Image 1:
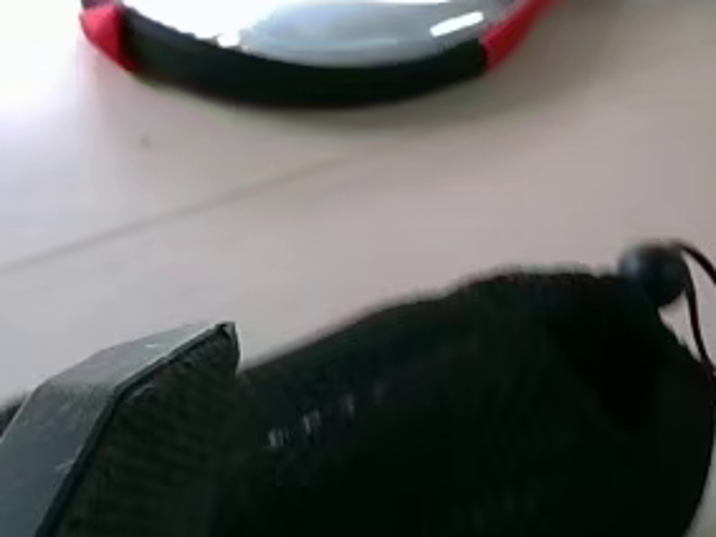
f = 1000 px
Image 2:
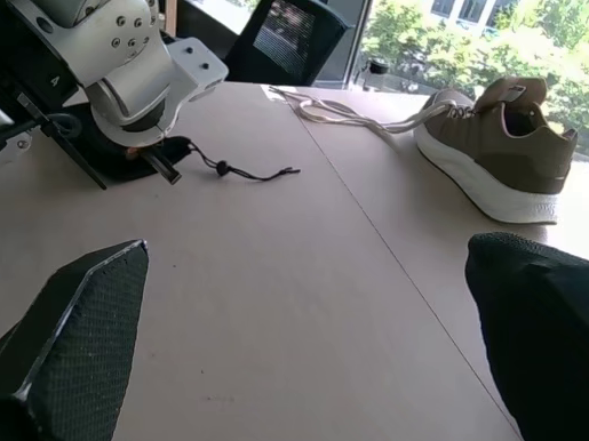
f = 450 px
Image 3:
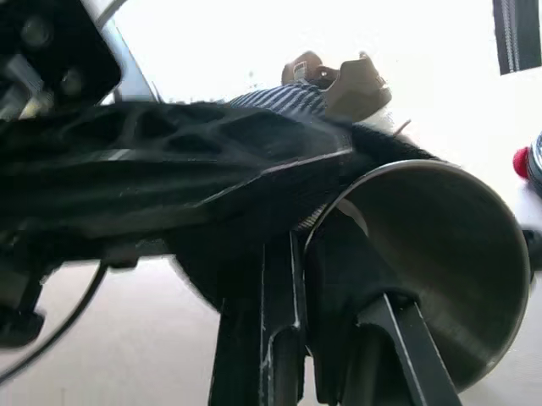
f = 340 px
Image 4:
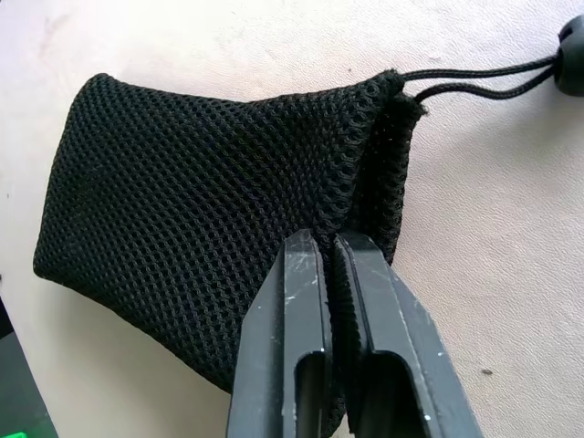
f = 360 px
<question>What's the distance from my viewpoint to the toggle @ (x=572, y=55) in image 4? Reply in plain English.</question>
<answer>About 3.5 in from the camera.</answer>
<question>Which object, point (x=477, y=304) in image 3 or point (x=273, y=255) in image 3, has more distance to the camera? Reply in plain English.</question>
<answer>Farther: point (x=477, y=304) in image 3</answer>
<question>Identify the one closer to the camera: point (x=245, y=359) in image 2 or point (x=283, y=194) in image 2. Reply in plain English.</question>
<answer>The closer one is point (x=245, y=359) in image 2.</answer>
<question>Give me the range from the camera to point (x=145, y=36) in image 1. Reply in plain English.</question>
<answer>14.7 in from the camera.</answer>
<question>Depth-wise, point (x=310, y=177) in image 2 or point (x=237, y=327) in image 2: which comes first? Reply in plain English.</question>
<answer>It looks like point (x=237, y=327) in image 2 is nearer.</answer>
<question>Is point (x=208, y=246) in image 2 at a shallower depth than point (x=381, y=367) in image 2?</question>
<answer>Nope.</answer>
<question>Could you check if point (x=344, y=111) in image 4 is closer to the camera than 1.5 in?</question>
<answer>Nope.</answer>
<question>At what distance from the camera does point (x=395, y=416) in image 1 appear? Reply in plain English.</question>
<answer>It's roughly 6.5 in from the lens.</answer>
